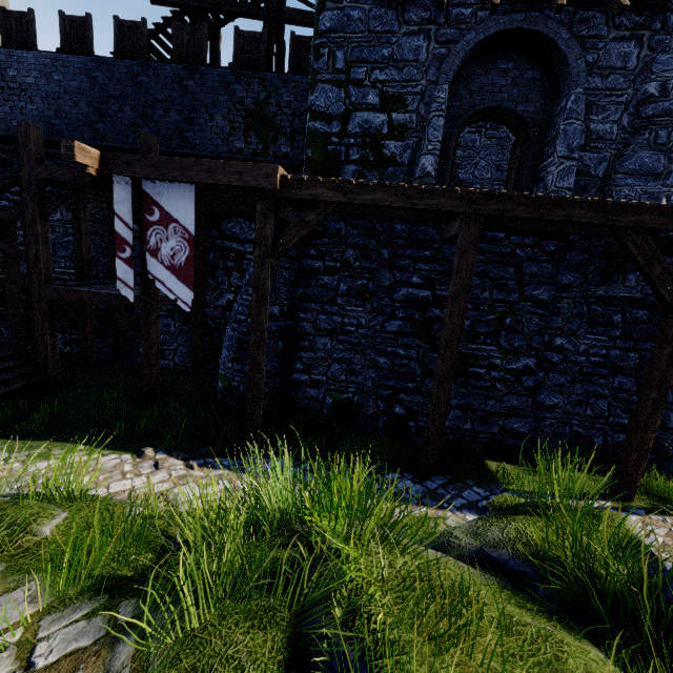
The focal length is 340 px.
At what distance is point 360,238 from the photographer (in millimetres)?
8914

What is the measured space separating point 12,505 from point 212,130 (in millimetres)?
11490

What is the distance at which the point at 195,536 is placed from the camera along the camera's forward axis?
227 centimetres

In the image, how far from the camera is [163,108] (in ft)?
35.8

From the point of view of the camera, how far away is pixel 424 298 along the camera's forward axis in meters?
8.73

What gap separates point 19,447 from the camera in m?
6.90

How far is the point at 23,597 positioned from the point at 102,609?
0.64 m

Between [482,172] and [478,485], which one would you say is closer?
[478,485]

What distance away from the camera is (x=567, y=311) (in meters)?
8.45

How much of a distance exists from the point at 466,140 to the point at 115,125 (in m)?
14.2

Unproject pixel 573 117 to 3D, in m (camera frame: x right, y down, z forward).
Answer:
(5.57, -5.15, 7.91)

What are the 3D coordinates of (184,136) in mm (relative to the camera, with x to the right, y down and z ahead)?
(-4995, -6586, 11062)

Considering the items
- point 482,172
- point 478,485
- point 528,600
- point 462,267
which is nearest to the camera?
point 528,600

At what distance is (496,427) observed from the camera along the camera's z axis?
872cm

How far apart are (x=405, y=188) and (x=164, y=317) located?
34.4 feet

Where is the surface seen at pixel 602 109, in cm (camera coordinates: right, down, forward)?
(629, -537, 798)

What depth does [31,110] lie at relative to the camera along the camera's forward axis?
36.5ft

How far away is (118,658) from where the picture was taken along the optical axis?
1.77 meters

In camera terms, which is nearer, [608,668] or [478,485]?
[608,668]

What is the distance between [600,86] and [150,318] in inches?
494

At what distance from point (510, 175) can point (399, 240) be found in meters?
4.15

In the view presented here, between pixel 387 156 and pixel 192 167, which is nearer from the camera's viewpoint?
pixel 192 167

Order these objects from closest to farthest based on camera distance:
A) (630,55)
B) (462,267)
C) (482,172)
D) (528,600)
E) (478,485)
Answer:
(528,600)
(462,267)
(478,485)
(630,55)
(482,172)
